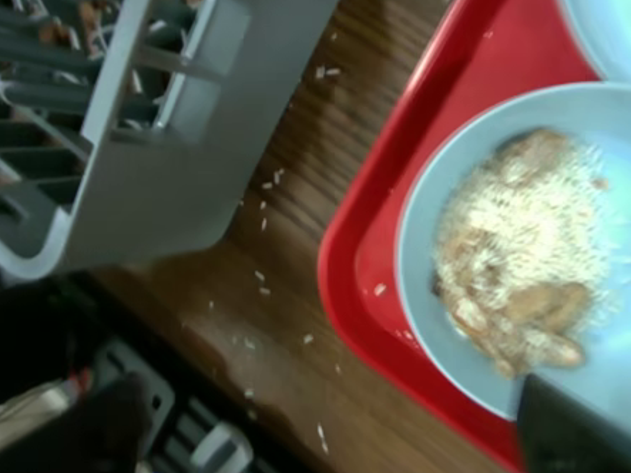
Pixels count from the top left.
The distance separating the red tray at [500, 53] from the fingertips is 6.5in.
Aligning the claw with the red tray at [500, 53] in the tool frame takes 2.8in to the right and 2.2in up.
